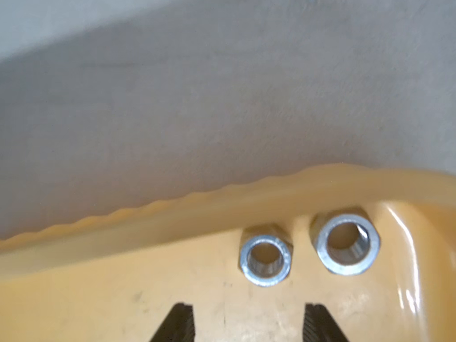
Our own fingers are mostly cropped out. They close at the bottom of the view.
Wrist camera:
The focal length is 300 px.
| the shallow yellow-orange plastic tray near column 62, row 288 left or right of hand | left |
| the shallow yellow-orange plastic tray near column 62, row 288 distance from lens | 6 inches |
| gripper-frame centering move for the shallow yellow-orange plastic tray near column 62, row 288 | 3 inches to the left, 1 inch down |
